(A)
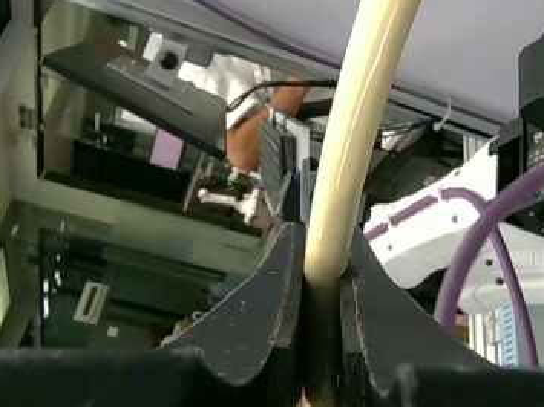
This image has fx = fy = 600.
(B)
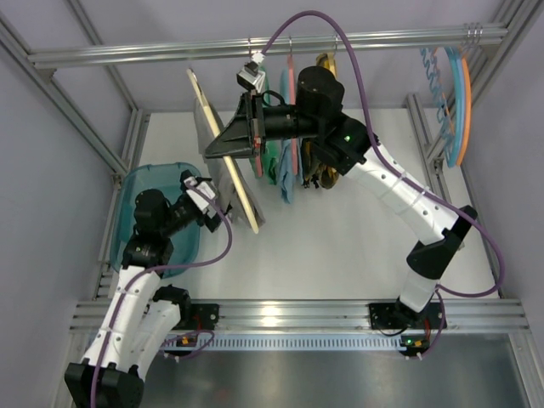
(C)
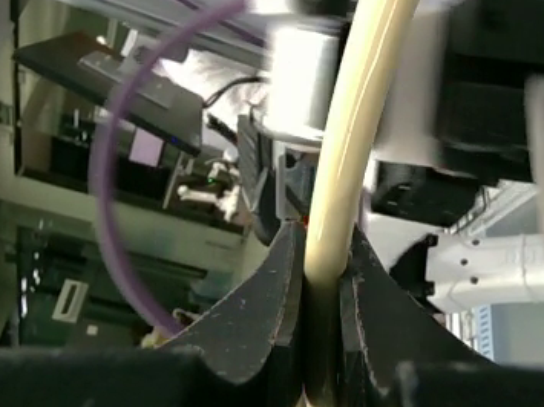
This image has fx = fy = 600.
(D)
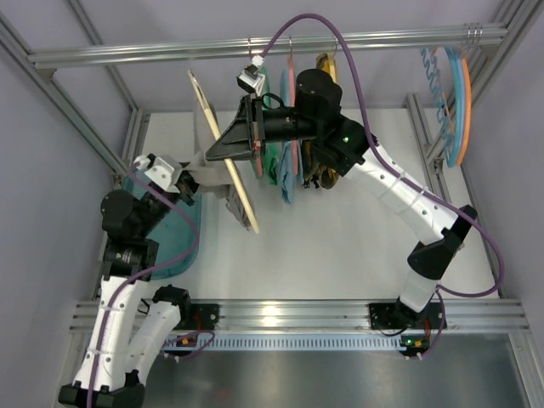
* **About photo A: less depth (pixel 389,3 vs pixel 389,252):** pixel 389,3
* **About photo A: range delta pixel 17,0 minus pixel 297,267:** 172.6 in
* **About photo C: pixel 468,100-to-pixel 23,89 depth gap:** 189.7 in
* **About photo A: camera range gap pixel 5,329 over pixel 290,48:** 192.3 in
